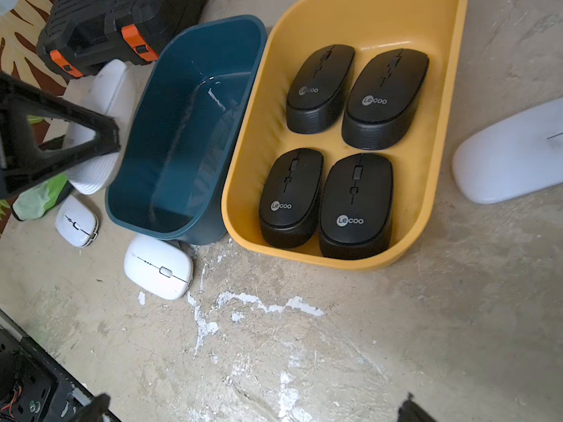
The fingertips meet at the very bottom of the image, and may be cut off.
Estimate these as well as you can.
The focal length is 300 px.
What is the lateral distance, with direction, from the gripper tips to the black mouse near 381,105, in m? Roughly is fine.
From here, 0.11 metres right.

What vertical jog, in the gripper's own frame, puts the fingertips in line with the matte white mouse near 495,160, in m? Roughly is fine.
It's 0.05 metres up in the gripper's frame.

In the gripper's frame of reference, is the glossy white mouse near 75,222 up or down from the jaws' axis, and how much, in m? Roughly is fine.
Go 0.08 metres down.

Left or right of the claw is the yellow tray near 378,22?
My answer: right.

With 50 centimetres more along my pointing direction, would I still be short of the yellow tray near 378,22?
no

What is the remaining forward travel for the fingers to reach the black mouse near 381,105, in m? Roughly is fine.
0.22 metres forward.

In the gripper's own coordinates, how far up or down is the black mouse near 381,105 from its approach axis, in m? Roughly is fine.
The gripper should go 0.08 metres up.

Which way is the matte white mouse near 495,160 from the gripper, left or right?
Looks like right.

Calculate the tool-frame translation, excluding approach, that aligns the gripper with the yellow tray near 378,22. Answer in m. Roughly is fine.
You'd move 0.12 metres right and 0.15 metres up.

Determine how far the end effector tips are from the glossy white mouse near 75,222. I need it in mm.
Distance is 449 millimetres.

